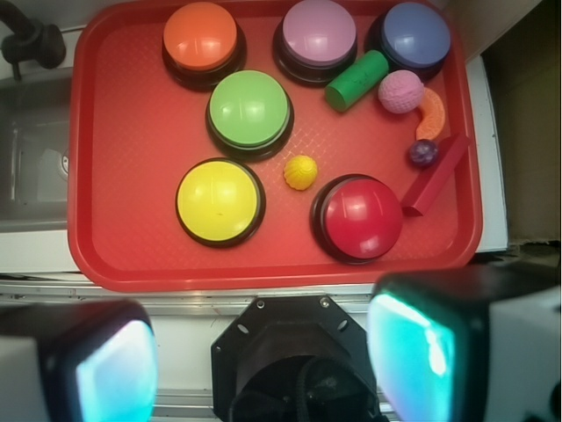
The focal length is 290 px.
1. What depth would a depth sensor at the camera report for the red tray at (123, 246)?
0.30 metres
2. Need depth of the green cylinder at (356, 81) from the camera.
0.27 metres
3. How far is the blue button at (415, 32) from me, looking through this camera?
0.26 metres
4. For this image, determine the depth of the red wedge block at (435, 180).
0.27 metres
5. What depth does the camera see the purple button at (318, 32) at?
0.27 metres
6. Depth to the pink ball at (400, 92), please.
0.26 metres
